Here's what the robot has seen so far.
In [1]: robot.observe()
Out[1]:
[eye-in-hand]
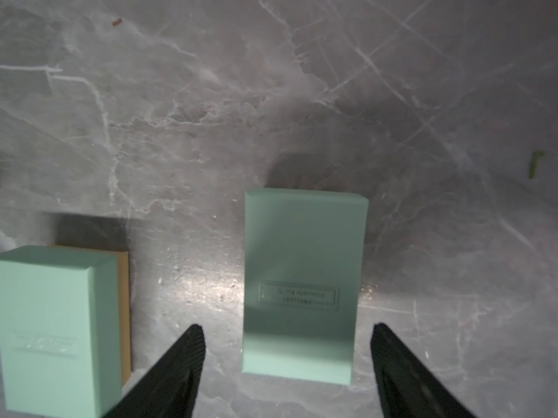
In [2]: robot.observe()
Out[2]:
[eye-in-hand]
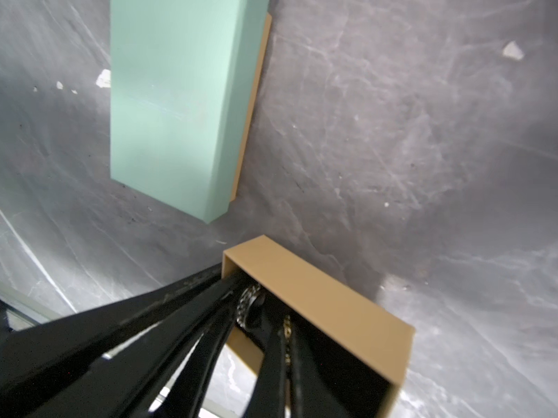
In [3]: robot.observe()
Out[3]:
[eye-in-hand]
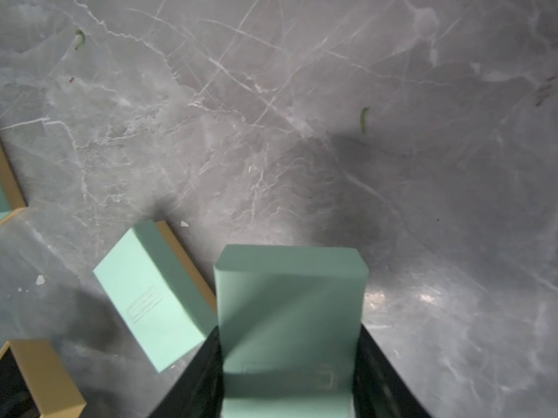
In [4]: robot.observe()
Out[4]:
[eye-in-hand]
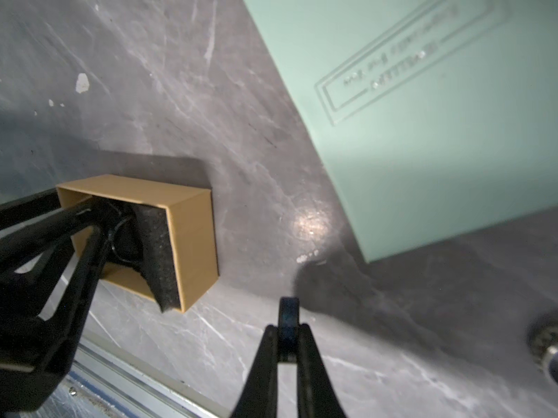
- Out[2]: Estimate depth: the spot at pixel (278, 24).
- 9.2cm
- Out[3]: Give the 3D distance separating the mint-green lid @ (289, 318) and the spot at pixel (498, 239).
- 11.2cm
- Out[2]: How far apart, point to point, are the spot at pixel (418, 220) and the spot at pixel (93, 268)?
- 21.4cm
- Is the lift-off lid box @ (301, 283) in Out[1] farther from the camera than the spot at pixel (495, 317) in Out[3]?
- No
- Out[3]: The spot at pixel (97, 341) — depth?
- 21.6cm
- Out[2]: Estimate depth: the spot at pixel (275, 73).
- 9.8cm
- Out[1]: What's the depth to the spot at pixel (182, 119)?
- 12.2cm
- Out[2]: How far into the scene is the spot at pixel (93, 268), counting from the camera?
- 17.6cm
